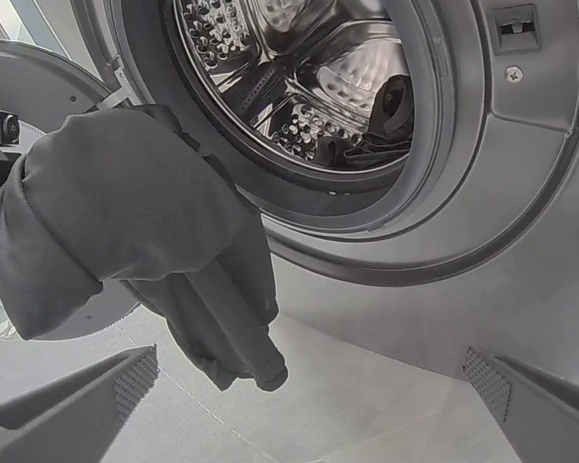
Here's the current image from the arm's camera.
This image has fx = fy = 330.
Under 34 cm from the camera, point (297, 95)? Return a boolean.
false
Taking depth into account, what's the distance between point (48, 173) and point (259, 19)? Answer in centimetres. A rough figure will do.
about 49 cm
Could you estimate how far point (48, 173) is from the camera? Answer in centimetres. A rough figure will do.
about 17 cm
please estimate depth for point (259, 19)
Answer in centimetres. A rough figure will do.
about 51 cm
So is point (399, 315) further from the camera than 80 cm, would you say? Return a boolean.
false
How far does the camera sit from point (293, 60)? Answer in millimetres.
about 542 mm
